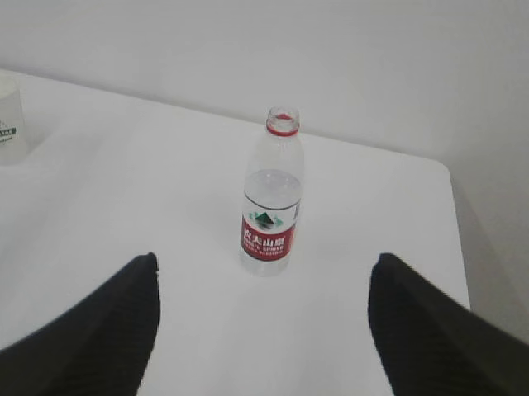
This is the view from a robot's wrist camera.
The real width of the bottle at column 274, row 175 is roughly 6.1 centimetres.
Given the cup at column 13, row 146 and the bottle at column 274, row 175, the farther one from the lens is the cup.
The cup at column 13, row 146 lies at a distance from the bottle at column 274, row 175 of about 43.7 centimetres.
